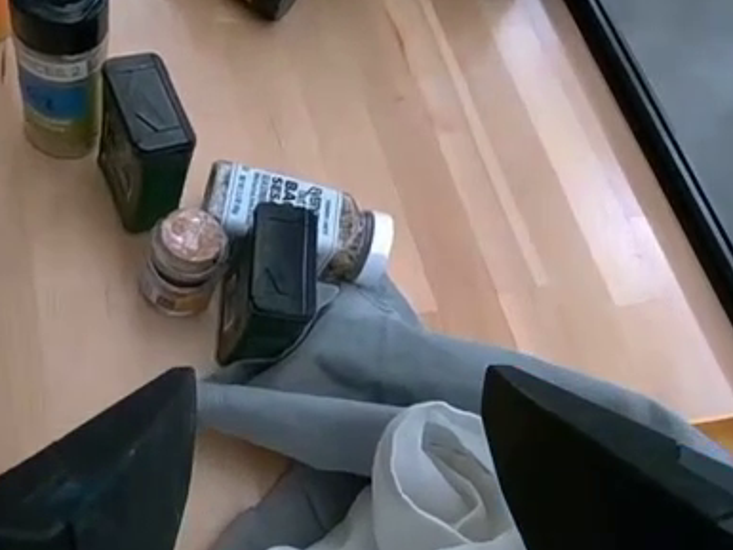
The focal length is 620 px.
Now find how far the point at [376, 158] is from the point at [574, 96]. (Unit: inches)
My estimate is 8.4 in.

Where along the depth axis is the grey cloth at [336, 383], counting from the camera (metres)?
Its depth is about 0.293 m.

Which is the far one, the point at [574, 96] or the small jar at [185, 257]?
The point at [574, 96], I'd say.

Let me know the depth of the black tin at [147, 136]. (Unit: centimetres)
Somewhere near 27.8 cm.

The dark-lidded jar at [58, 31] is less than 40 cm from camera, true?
yes

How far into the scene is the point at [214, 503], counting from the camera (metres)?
Maybe 0.297 m.

